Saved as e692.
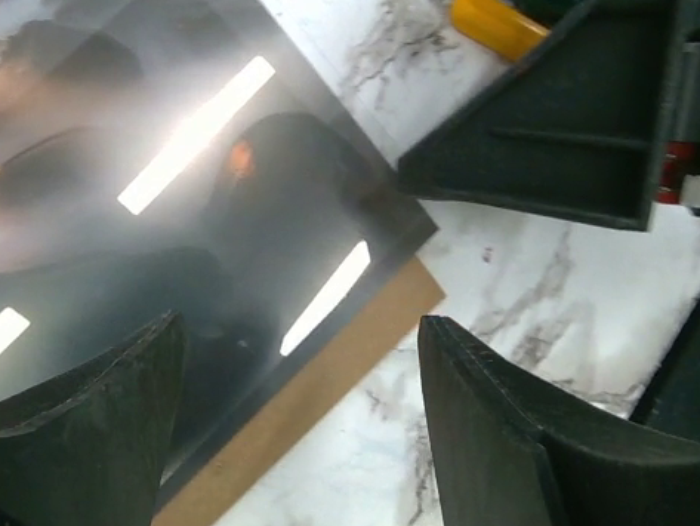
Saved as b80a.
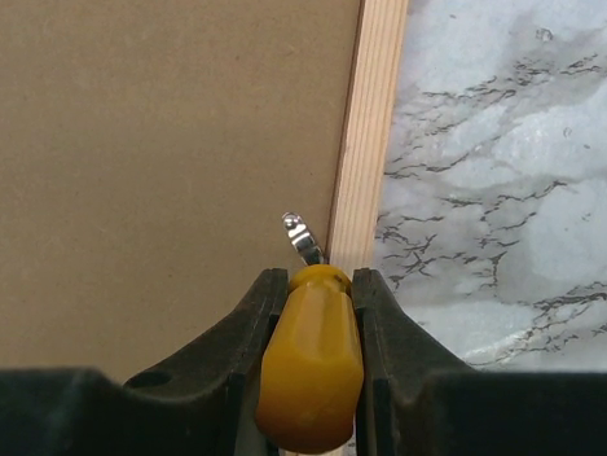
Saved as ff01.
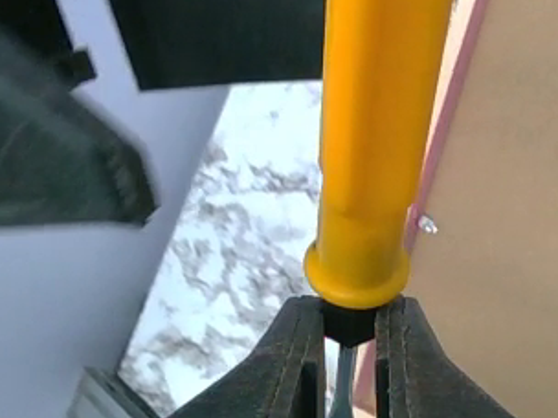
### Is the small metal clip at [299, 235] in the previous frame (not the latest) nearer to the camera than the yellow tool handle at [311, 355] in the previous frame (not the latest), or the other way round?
The yellow tool handle.

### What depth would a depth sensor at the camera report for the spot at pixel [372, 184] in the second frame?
191 mm or so.

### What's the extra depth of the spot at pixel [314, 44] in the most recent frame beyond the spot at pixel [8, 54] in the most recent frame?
Around 62 mm, I think.

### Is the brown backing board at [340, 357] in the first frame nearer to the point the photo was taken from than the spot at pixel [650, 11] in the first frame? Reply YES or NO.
NO.

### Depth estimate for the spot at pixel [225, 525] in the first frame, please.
It's roughly 204 mm from the lens.

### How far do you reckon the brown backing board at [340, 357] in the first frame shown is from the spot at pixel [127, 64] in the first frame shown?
I'd say 133 mm.

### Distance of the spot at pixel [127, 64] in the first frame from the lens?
Maybe 203 mm.

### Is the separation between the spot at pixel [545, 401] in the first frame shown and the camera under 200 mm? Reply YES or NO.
YES.

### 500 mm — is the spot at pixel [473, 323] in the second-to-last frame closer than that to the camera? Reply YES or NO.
YES.

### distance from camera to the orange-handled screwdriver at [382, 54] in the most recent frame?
Somewhere near 93 mm.

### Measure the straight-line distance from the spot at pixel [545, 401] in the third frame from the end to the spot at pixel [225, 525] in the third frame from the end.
I get 153 mm.

